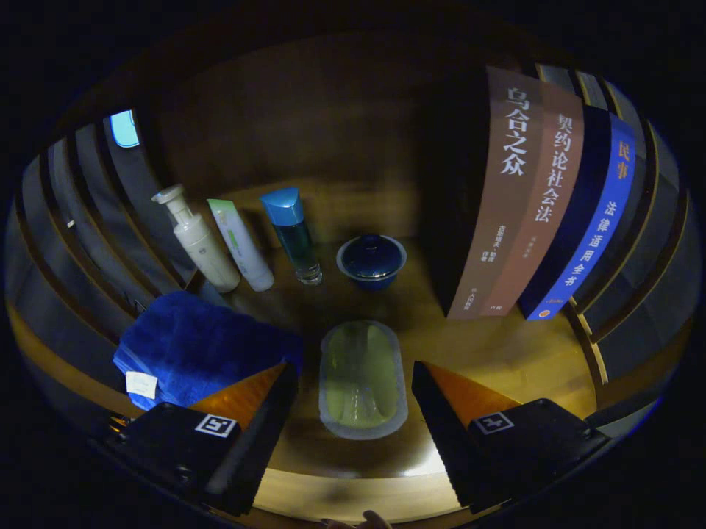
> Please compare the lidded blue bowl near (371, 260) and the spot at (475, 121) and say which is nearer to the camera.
The spot at (475, 121)
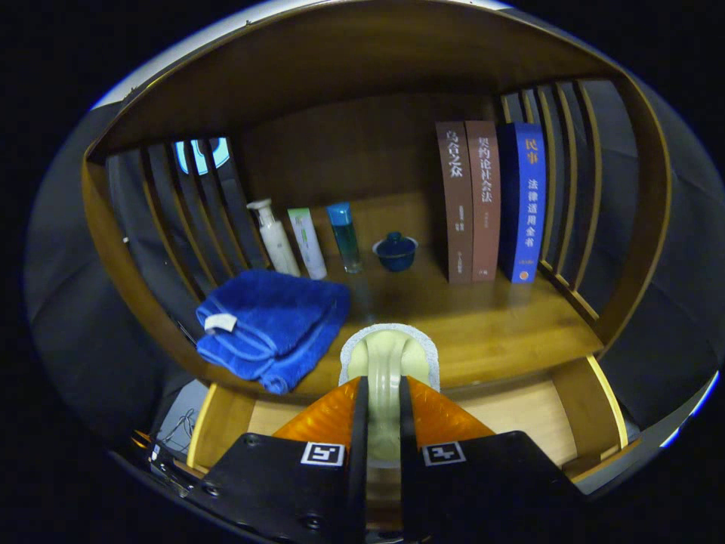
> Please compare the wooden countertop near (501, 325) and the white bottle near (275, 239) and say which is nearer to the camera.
The wooden countertop
